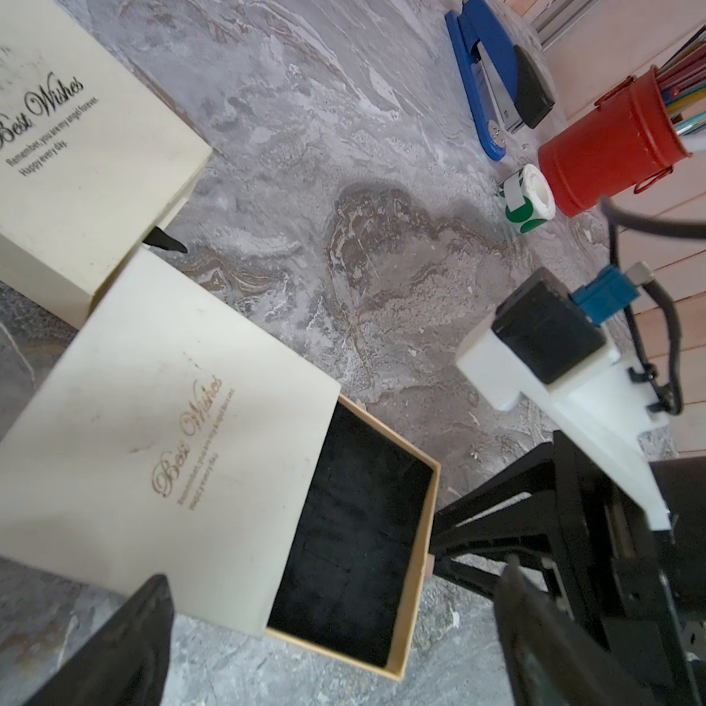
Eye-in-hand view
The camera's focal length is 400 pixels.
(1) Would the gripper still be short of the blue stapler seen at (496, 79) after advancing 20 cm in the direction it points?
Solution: Yes.
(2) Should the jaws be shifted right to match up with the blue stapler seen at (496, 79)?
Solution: Yes.
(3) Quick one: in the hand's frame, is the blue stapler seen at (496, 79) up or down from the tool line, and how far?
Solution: Up by 14.2 cm.
